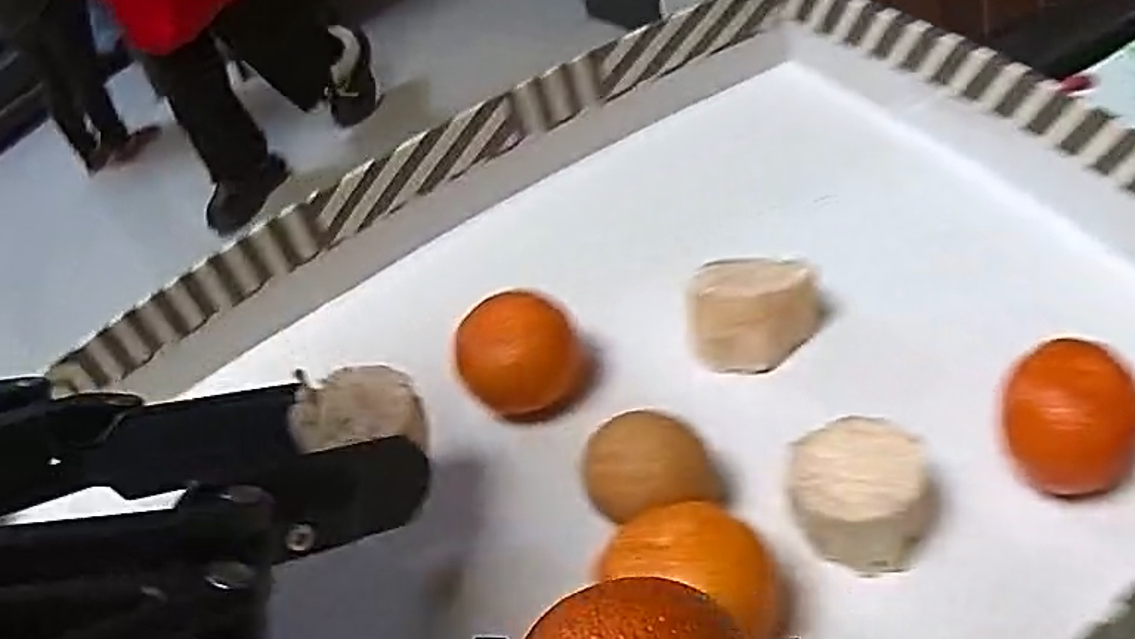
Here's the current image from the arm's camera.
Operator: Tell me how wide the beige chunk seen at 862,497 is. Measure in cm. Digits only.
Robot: 2.9
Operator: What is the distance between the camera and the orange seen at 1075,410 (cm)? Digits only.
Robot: 16.5
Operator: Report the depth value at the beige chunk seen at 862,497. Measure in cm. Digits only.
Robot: 17.0
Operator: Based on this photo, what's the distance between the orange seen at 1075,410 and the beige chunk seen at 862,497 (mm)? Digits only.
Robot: 47
